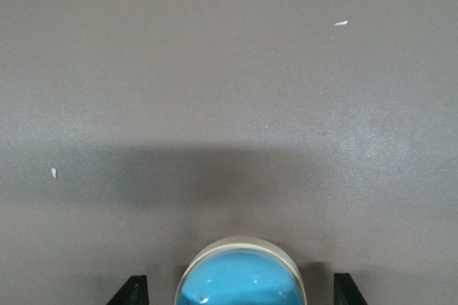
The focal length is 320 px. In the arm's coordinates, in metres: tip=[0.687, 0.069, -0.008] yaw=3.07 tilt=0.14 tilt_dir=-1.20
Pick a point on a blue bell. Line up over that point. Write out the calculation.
Blue bell: pixel (241, 302)
Going straight down, the gripper lands at: (240, 280)
Error right in the picture: about 0.005 m
Error up in the picture: about 0.004 m
Picture right, in the arm's axes = (cos(yaw), sin(yaw)) = (cos(3.07), sin(3.07)) = (-0.997, 0.072)
Picture up, in the arm's axes = (-sin(yaw), cos(yaw)) = (-0.072, -0.997)
Move = error right * picture right + error up * picture up = 0.005 * (-0.997, 0.072) + 0.004 * (-0.072, -0.997) = (-0.005, -0.004) m
New position = tip + move = (0.687, 0.069) + (-0.005, -0.004) = (0.682, 0.065) m
Distance to move = sqrt((-0.005)^2 + (-0.004)^2) = 0.006 m
Lined up before moving (within 0.02 m)? 0.006 < 0.02, so yes
